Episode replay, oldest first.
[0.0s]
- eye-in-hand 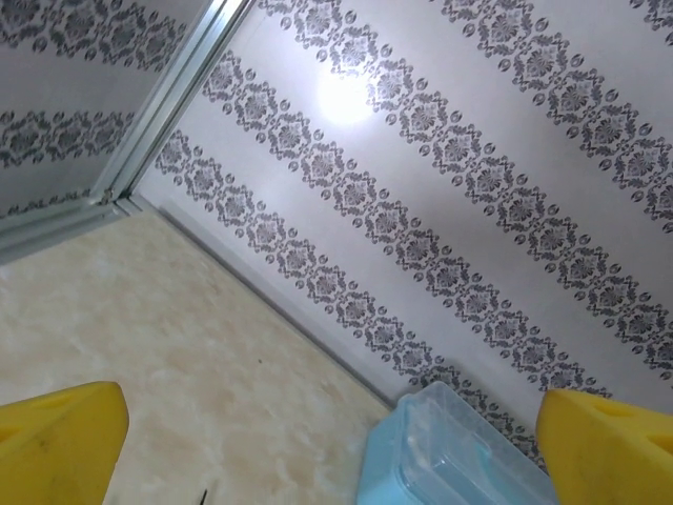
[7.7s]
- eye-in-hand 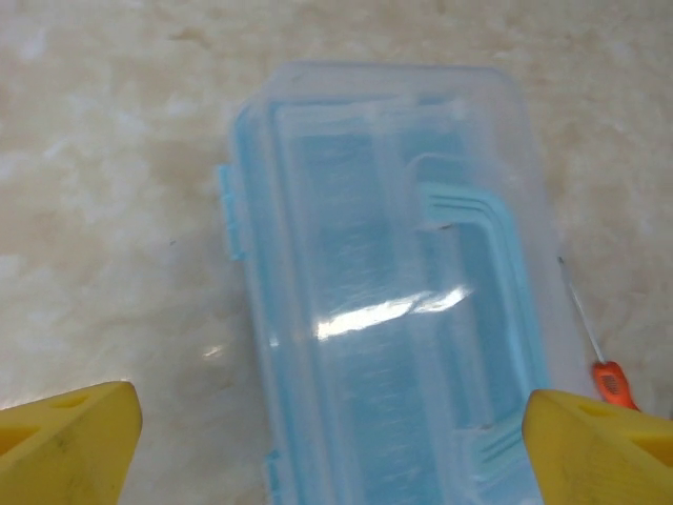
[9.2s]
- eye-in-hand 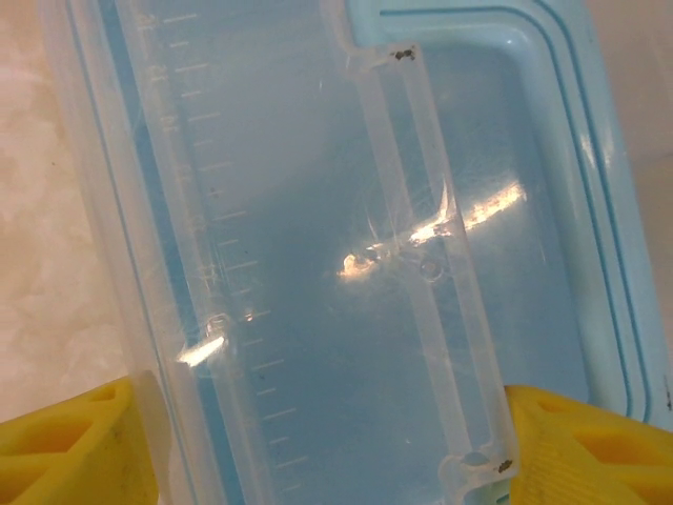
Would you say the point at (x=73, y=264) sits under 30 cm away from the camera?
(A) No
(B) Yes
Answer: (B)
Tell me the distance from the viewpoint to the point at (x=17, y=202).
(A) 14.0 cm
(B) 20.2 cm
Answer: (B)
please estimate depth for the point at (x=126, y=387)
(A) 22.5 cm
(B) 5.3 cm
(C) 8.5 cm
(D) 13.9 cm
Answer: (C)
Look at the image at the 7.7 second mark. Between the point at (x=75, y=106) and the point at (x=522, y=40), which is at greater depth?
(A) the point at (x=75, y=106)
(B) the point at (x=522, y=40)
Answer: (B)
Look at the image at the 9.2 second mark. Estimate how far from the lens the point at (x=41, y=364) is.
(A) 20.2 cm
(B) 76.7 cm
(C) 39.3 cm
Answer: (A)
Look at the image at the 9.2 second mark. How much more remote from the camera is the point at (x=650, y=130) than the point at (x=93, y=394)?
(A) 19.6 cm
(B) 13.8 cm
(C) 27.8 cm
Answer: (B)
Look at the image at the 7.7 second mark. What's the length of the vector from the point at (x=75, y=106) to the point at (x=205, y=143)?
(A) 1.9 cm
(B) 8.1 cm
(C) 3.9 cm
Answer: (B)
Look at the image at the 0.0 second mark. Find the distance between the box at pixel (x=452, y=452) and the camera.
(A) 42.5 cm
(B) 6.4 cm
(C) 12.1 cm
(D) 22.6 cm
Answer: (A)
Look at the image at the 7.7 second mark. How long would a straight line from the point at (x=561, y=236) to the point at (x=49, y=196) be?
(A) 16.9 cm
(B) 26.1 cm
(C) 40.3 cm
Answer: (C)
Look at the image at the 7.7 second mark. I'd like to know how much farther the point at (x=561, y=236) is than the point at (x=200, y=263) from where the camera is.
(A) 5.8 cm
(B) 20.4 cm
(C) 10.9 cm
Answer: (C)
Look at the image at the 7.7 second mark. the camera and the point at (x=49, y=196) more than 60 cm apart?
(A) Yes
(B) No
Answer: (B)
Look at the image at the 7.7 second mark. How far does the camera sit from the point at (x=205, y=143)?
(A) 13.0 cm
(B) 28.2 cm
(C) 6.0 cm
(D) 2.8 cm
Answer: (B)
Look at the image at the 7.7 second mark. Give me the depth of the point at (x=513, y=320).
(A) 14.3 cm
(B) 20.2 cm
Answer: (B)
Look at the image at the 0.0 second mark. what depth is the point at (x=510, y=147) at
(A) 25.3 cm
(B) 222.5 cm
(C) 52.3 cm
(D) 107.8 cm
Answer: (C)
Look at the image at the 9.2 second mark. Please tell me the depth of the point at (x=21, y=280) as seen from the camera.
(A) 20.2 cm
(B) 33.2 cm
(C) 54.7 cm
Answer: (A)
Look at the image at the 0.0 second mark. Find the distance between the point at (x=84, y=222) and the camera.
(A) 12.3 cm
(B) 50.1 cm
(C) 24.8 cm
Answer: (B)
